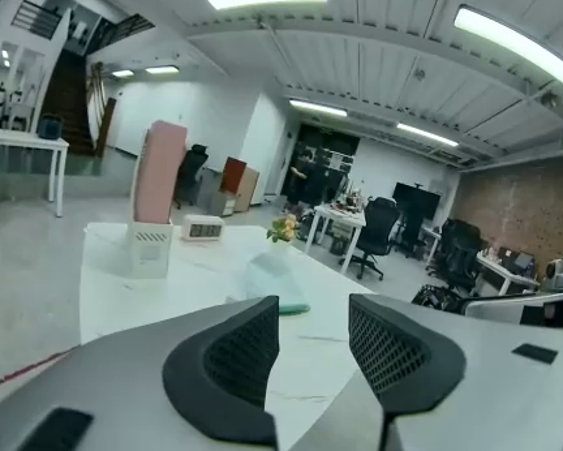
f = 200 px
Input: Work out how far the spot at column 254, row 276 is from the camera's viewpoint.
Output: 48 centimeters.
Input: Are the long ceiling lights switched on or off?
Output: switched on
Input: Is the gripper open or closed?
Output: open
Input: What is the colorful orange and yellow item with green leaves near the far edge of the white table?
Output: a bunch of flowers
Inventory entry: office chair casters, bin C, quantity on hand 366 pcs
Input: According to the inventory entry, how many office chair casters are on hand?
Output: 366 pcs
